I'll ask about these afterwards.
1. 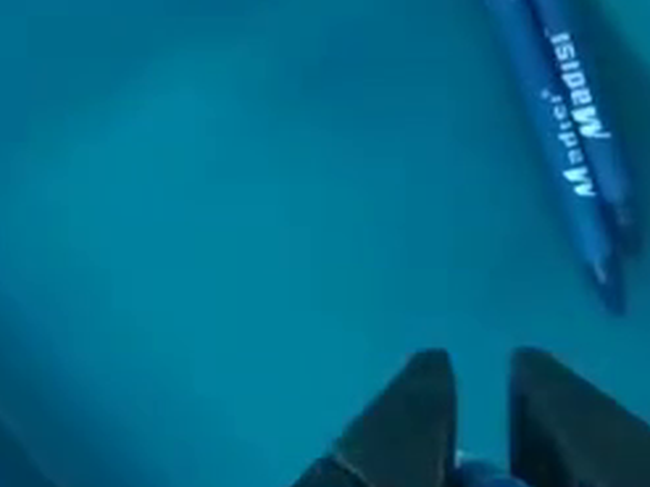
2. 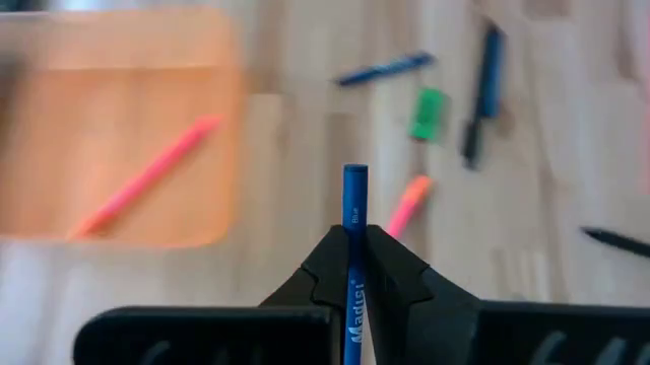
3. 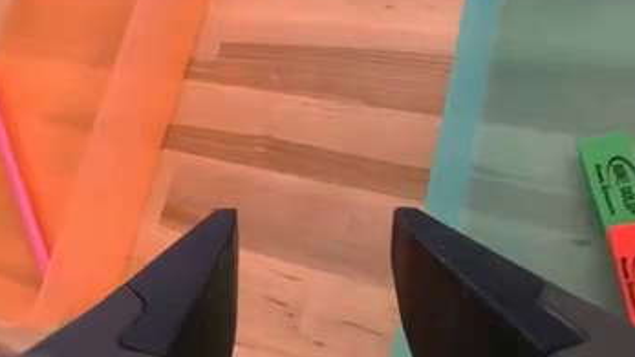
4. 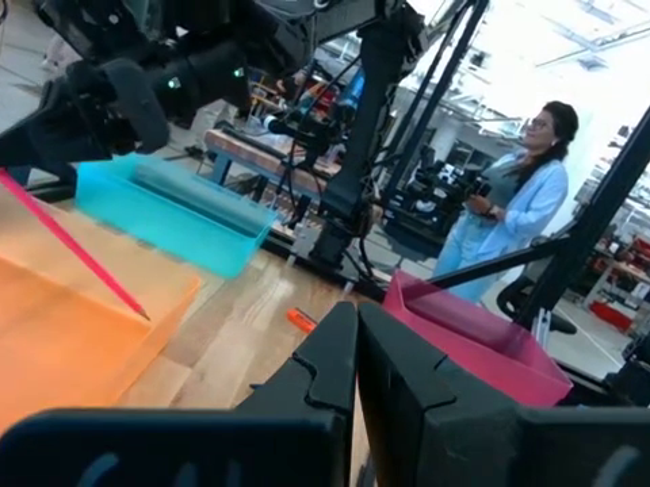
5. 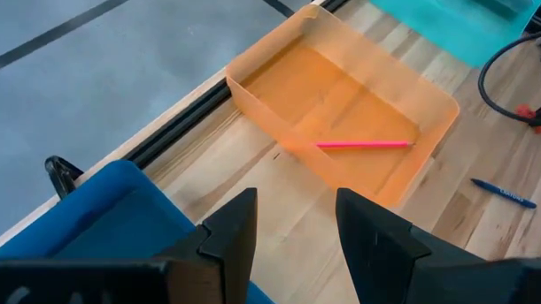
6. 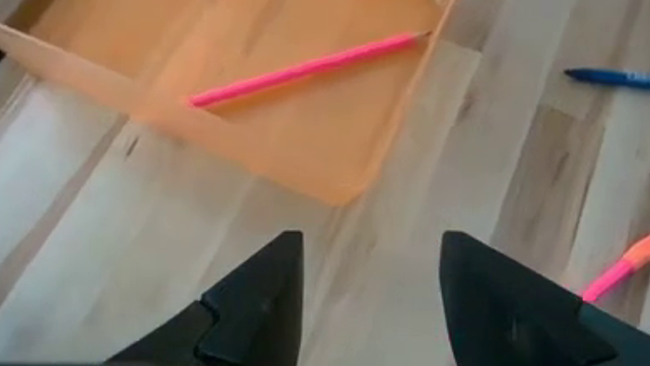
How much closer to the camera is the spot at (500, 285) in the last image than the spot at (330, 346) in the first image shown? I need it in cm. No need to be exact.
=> 12 centimeters
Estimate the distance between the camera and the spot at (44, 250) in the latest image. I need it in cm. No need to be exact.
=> around 30 centimeters
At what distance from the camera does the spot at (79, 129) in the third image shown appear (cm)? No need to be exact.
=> around 37 centimeters
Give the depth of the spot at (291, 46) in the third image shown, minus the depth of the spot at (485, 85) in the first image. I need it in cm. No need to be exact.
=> 16 centimeters
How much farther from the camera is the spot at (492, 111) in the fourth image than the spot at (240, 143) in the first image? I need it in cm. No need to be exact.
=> 443 centimeters
